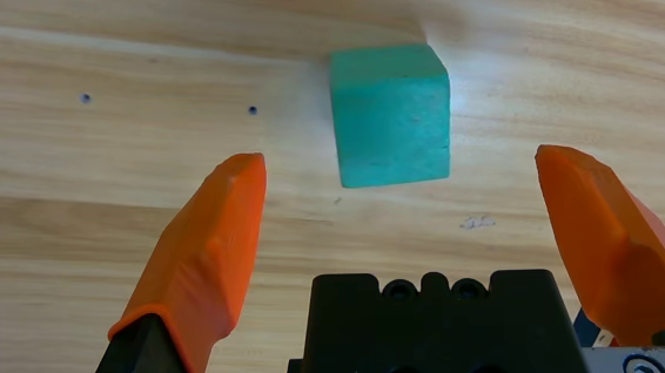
The width across the green cube at (390, 90) works out to 39 millimetres.
